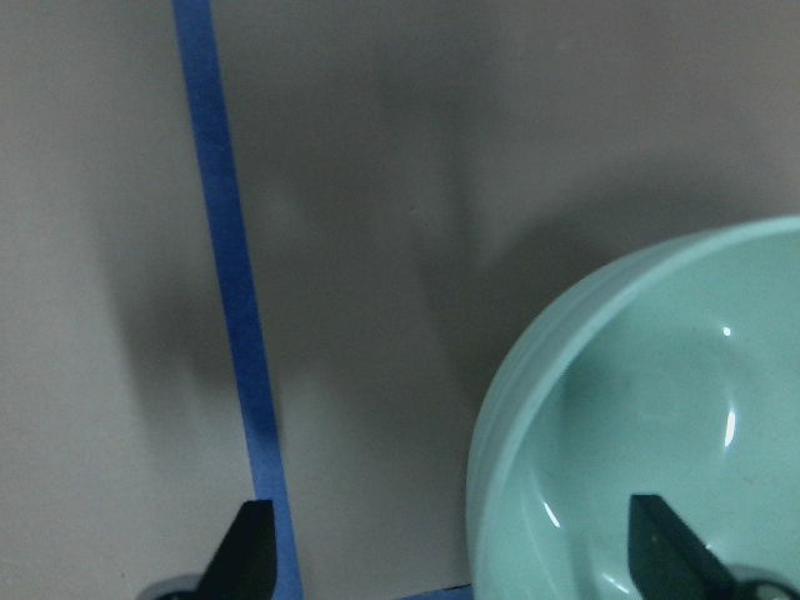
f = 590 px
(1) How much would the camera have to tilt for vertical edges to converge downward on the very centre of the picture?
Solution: 14 degrees
